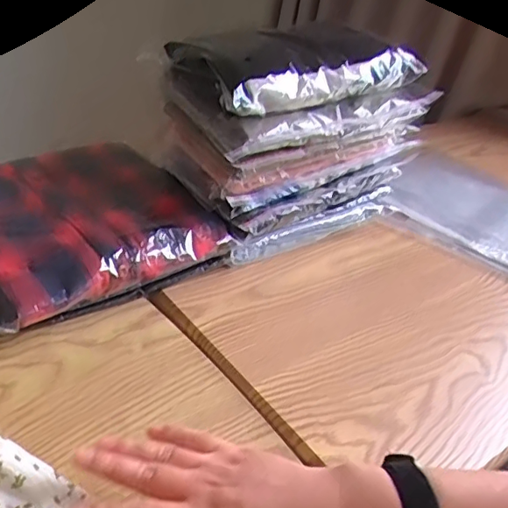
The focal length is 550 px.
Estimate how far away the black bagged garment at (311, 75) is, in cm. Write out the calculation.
Edge pixels: (164, 45), (426, 72)
Actual span ≈ 29.8 cm
Span in the image = √((426 - 164)² + (72 - 45)²) = 263 px
Depth = focal length × actual span / span in the image = 550 × 29.8 / 263 = 62.3 cm
